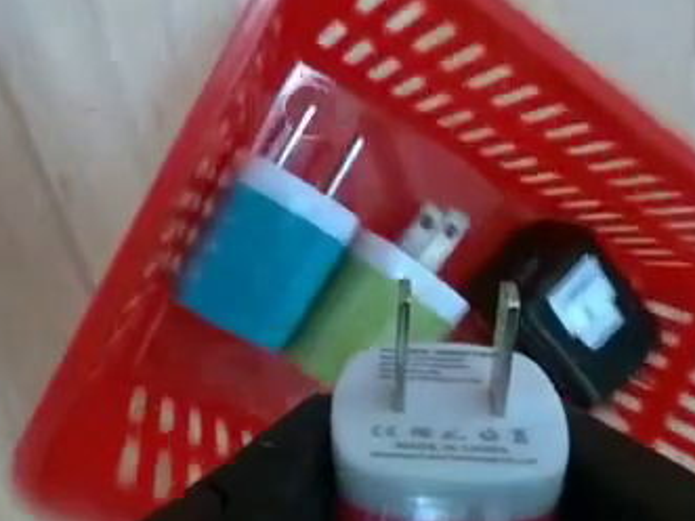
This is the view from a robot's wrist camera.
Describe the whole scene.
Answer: A black gripper holds a plug-in charger with a white top and two metal prongs above a red plastic basket. Inside the basket are a blue and white charger, a green and white charger, and a black block-shaped object with a pale label. The basket sits on a light wood-look surface.
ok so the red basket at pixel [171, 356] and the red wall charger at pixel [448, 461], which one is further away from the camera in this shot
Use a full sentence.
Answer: Of the pair the red basket at pixel [171, 356] and the red wall charger at pixel [448, 461], the one farther out is the red basket.
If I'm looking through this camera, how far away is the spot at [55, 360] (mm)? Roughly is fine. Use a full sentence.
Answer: The z-distance from the camera to the spot at [55, 360] is 161 mm.
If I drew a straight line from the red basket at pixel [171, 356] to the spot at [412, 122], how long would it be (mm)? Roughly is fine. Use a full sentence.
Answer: The Euclidean distance from the red basket at pixel [171, 356] to the spot at [412, 122] measures 83 mm.
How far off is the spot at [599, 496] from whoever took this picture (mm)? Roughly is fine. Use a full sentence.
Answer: The z-distance from the camera to the spot at [599, 496] is 77 mm.
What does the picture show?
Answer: A gripper is holding a two-pronged charger over a red basket that contains more chargers and a black block-shaped object.
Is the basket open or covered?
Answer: The basket is open at the top.
